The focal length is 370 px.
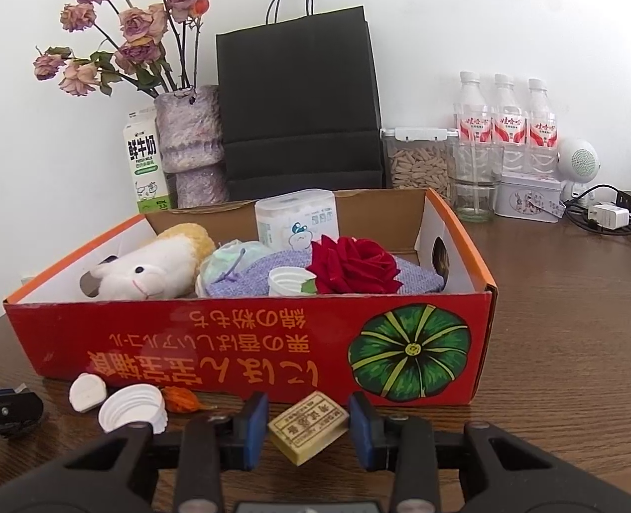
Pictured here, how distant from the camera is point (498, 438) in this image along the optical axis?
0.240ft

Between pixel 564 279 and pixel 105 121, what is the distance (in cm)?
91.8

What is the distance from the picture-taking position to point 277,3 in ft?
1.821

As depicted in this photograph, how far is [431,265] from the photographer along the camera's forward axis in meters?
0.298

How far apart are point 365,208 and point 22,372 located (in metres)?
0.367

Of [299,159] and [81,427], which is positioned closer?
[81,427]

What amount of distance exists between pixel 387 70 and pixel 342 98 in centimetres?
14.1

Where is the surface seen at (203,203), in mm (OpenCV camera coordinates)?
(-197, -98, 639)

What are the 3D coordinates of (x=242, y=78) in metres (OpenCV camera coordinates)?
(-0.114, -0.291, 0.544)

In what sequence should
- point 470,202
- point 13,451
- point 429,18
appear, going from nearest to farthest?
point 13,451, point 470,202, point 429,18

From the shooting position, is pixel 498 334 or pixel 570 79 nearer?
pixel 498 334

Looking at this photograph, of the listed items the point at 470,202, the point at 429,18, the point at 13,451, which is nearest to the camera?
the point at 13,451

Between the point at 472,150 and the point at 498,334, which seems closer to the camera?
the point at 498,334

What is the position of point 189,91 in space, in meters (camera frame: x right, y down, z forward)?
(-0.207, -0.285, 0.556)

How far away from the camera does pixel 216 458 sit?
6.8cm

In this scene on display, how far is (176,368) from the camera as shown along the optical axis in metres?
0.194

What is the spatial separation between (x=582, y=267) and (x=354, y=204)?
0.845ft

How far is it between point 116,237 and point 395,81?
1.657 feet

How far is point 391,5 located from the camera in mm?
533

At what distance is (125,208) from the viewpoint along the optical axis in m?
0.810

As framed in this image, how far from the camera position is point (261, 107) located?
55.4 cm

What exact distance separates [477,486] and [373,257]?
151 mm

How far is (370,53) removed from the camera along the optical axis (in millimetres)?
483
